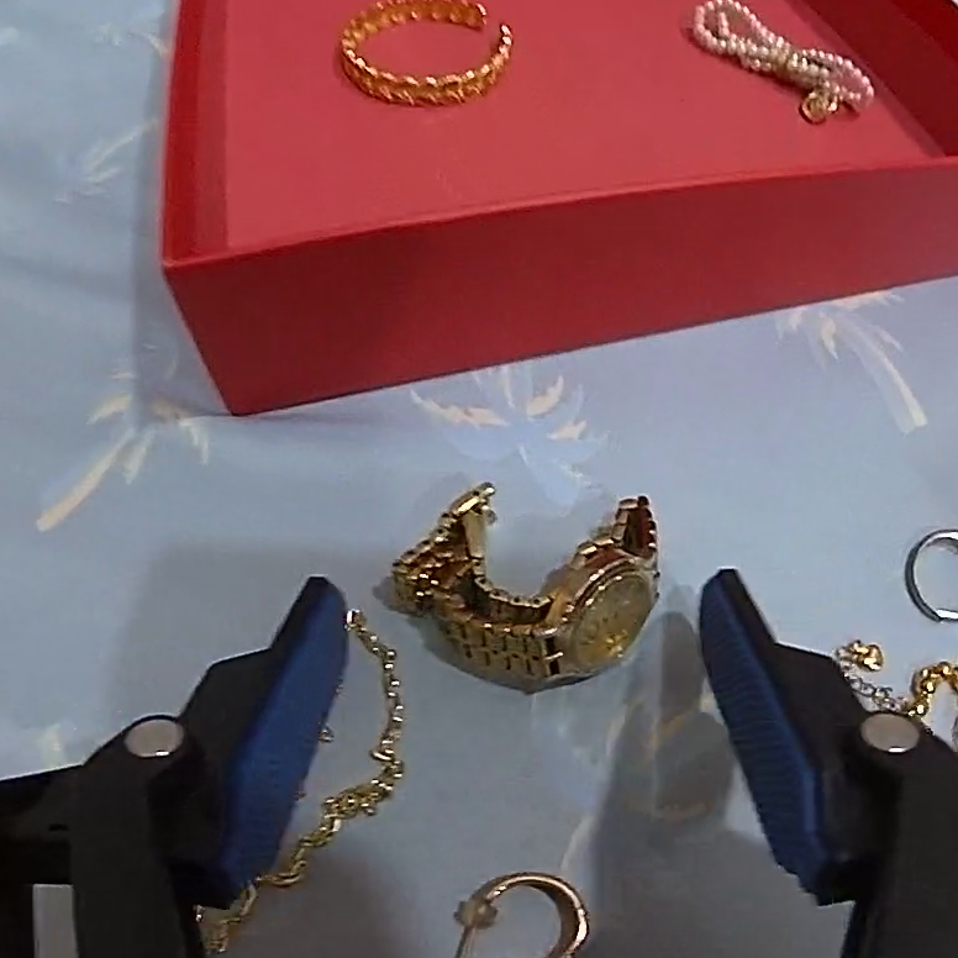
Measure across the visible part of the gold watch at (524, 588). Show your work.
Real size ≈ 4.4 cm
Endpoints: (391, 577), (654, 599)
Size in the image = sqrt((654 - 391)^2 + (599 - 577)^2) = 264 px
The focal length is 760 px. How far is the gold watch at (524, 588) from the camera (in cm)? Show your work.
Distance = focal length * real size / size in the image = 760 * 4.4 / 264 = 12.7 cm
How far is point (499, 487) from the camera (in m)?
0.147
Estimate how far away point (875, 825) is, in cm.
6.3
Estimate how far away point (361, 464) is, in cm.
14.8
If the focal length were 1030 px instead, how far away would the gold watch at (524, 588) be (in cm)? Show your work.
Distance = focal length * real size / size in the image = 1030 * 4.4 / 264 = 17.2 cm
